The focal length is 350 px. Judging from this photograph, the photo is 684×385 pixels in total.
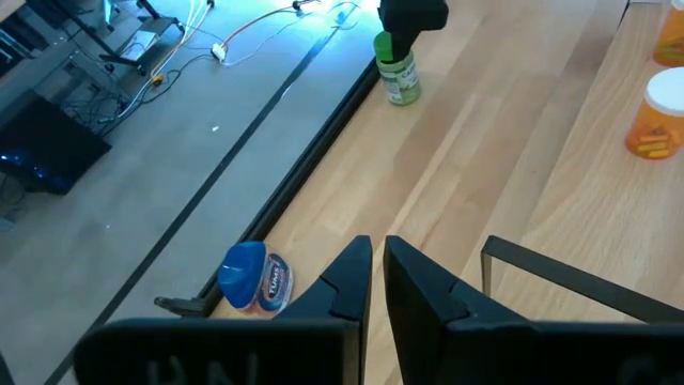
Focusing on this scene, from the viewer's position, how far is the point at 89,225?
6.631 ft

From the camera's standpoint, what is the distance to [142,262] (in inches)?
66.93

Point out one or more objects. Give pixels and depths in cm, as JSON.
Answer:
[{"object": "green-capped medicine bottle", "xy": [399, 73], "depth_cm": 45.6}]

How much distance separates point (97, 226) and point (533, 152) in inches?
90.74

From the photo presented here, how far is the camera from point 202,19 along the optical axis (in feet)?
8.66

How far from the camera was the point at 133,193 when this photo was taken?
2.03 m

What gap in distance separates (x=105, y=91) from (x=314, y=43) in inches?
58.26

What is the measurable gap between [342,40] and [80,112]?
182.6 centimetres

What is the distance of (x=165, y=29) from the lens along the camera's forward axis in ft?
7.90

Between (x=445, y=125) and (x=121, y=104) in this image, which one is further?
(x=121, y=104)

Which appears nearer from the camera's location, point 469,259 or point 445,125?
point 469,259

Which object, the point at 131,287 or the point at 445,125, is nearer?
the point at 445,125

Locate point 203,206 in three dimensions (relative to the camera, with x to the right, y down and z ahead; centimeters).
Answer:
(-72.2, 5.6, 175.7)

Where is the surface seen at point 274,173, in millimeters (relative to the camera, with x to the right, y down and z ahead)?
(-349, -108, 1698)

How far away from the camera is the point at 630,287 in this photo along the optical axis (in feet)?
0.86

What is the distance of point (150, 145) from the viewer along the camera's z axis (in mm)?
2207

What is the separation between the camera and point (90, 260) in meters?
1.85

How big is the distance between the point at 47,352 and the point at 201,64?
1.95 m
